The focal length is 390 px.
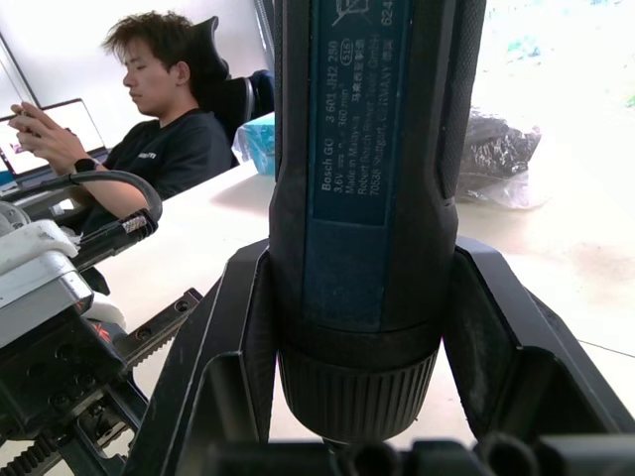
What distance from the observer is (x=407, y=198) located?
0.064 meters

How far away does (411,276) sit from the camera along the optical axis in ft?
0.225

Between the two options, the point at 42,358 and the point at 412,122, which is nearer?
the point at 412,122

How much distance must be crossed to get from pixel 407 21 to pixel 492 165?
0.369 m

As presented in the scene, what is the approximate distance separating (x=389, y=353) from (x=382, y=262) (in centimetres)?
1.9

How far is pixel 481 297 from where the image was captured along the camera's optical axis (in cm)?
6.6

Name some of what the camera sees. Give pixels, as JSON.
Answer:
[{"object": "person", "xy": [150, 109]}]

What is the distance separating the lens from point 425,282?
0.231 feet

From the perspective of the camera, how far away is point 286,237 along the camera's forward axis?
2.82 inches

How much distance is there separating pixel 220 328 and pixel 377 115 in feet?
0.138

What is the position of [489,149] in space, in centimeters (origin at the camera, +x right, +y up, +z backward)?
(17.3, 8.7, -38.5)

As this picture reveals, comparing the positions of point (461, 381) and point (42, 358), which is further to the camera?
point (42, 358)

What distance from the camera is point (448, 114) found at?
0.202 feet

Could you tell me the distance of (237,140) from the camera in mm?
692

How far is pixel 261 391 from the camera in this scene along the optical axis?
0.069 metres

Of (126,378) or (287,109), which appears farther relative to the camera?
(126,378)

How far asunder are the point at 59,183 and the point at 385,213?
0.599ft

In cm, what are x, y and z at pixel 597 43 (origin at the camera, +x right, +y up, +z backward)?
(25.3, 17.4, -34.4)
